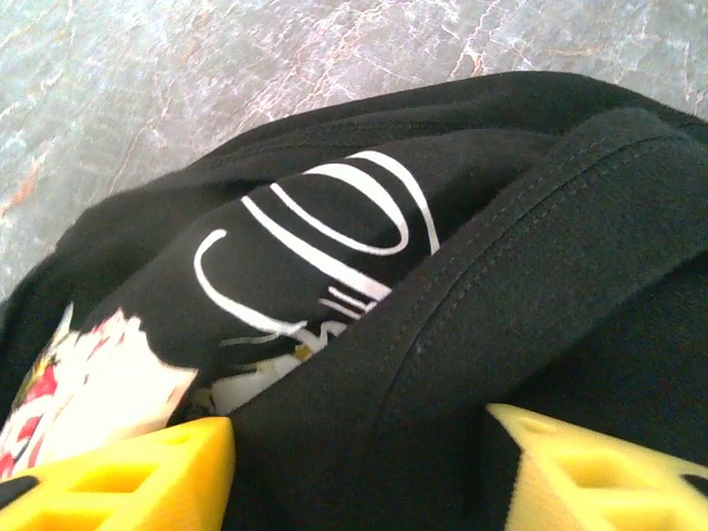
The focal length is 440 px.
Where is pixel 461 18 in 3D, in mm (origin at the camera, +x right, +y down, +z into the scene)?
(64, -141, 245)

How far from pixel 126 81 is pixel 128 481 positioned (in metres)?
0.24

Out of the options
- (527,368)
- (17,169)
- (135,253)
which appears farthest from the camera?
(17,169)

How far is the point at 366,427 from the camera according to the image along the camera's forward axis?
8.0 cm

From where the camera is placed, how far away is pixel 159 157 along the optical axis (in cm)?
22.9

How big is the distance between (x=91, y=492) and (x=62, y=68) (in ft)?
0.86

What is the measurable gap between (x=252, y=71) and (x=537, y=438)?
0.23m

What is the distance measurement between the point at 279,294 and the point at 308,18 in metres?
0.21

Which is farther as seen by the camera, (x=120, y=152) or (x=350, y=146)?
(x=120, y=152)

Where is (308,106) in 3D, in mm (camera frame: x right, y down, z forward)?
(-22, -86, 234)

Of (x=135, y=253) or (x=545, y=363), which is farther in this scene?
(x=135, y=253)

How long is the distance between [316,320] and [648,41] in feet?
0.86

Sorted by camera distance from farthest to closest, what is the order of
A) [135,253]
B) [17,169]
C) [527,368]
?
1. [17,169]
2. [135,253]
3. [527,368]

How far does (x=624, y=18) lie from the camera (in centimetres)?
24.2

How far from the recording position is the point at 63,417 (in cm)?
9.3

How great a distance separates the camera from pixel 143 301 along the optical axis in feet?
0.32

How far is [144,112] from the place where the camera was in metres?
0.24

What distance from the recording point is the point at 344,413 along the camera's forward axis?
3.22 inches

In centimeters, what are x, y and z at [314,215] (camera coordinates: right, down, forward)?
(-0.8, -1.2, 10.4)

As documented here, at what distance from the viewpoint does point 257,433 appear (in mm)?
88

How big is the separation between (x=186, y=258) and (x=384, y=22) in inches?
8.21

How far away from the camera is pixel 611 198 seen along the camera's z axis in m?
0.08

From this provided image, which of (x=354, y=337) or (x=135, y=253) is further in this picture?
(x=135, y=253)
